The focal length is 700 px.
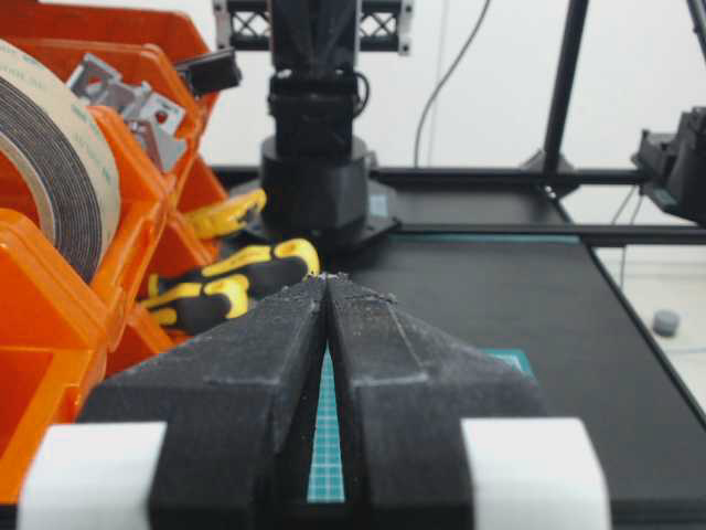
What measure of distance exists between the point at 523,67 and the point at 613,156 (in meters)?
0.328

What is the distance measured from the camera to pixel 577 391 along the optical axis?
57.2 cm

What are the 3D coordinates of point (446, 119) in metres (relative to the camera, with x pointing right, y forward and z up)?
(0.255, 1.683, 0.338)

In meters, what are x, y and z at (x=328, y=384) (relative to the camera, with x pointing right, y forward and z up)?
(-0.009, 0.568, -0.100)

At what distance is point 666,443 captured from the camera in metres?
0.522

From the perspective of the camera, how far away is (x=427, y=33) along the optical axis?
1.581m

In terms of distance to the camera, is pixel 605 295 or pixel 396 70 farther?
pixel 396 70

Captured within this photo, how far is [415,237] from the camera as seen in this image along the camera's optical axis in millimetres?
794

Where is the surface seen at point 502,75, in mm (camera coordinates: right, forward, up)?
(379, 1636, 431)

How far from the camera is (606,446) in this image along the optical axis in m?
0.518

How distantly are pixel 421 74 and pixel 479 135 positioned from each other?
0.213 meters

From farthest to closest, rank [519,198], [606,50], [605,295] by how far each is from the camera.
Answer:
[606,50]
[519,198]
[605,295]

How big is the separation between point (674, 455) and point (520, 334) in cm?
17.0

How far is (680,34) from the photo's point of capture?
157.9 centimetres

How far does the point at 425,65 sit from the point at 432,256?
38.18 inches

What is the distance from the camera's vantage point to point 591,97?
65.03 inches

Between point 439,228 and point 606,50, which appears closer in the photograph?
point 439,228

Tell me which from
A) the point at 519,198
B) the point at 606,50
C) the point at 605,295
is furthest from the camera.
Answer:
the point at 606,50

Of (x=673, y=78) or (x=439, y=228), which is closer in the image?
(x=439, y=228)

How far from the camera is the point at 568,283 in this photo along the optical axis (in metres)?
0.719

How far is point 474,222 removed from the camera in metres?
0.842

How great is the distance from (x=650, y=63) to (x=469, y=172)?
906mm

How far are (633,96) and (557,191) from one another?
2.673 feet
